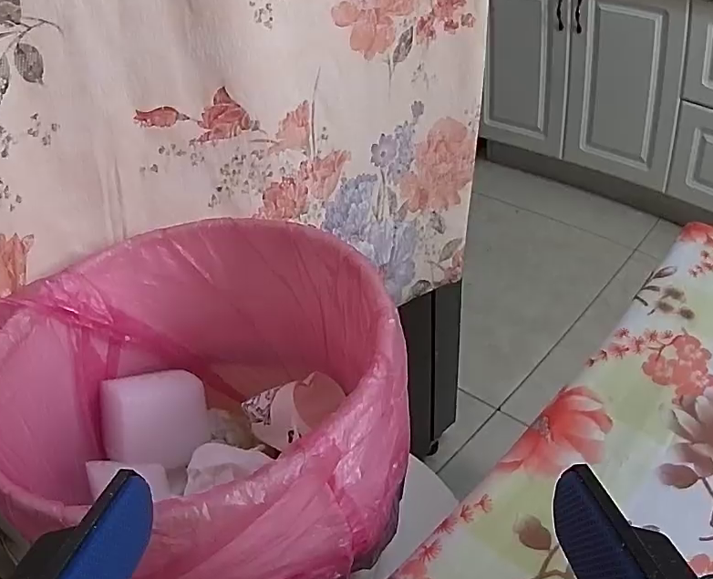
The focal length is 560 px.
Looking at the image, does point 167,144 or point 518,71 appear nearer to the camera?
point 167,144

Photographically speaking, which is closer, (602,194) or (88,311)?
(88,311)

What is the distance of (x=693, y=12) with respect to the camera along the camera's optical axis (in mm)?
1240

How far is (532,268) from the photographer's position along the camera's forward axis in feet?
4.87

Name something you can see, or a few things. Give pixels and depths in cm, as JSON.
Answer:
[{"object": "pink plastic bag", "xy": [261, 530], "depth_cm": 20.4}]

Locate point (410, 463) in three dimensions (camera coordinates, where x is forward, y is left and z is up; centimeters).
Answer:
(45.9, -4.6, -14.7)

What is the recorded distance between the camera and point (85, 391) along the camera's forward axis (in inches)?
14.18

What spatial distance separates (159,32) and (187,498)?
12.76 inches

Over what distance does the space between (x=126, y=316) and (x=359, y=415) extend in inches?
8.89

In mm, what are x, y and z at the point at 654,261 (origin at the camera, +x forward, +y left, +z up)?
(1461, -855, 93)

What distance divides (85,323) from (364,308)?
191 mm

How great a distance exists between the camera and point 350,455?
0.732 feet

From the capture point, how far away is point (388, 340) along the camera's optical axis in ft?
0.85

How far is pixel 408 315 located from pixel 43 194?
0.51m

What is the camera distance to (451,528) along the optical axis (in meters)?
0.26

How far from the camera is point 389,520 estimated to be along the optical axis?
0.29 m

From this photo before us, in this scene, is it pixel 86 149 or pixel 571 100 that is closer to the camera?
pixel 86 149

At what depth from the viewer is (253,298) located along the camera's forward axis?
397mm
